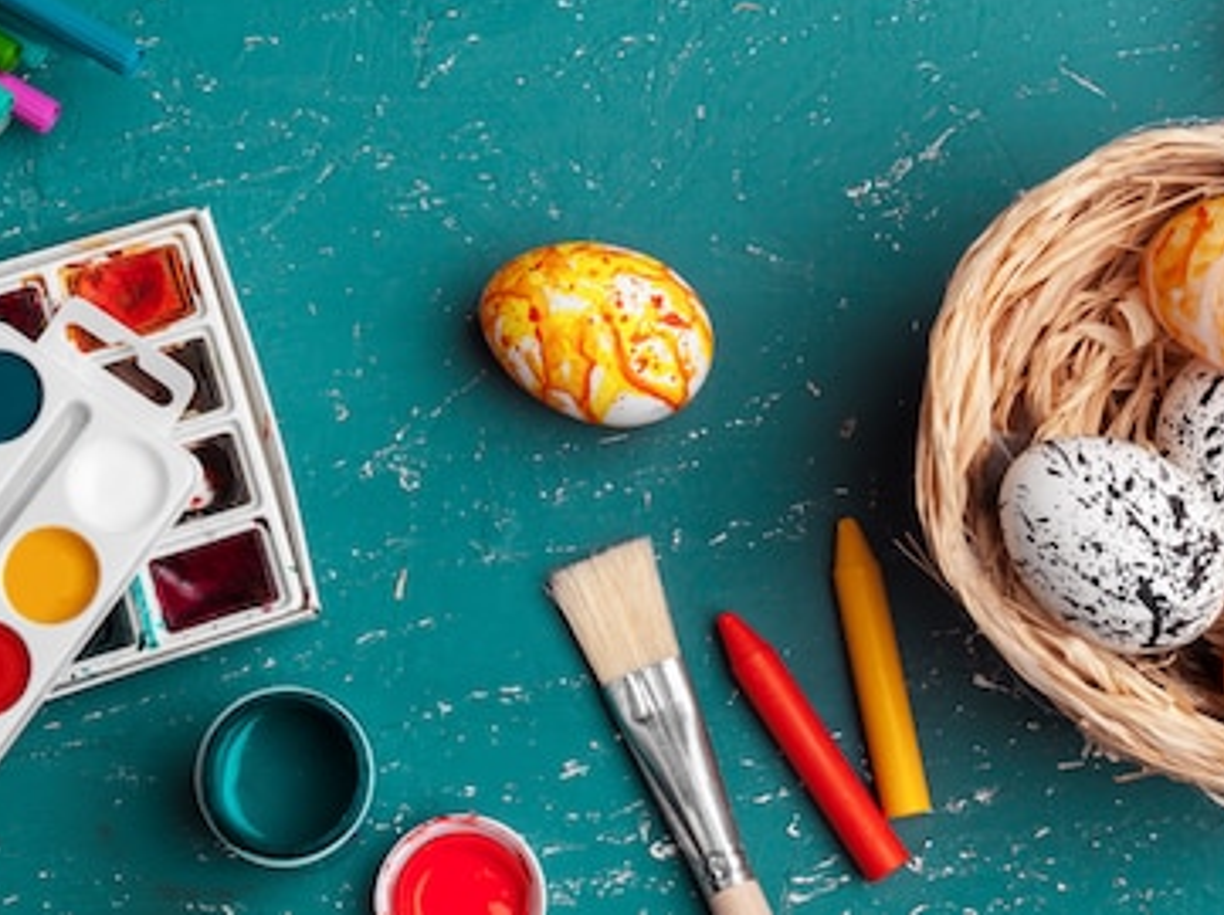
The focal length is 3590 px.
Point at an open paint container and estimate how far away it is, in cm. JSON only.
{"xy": [283, 777], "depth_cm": 85.6}
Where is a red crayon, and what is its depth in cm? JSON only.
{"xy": [812, 750], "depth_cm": 86.2}
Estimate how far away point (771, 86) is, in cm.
88.9
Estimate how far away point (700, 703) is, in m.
0.869
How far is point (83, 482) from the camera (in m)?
0.828
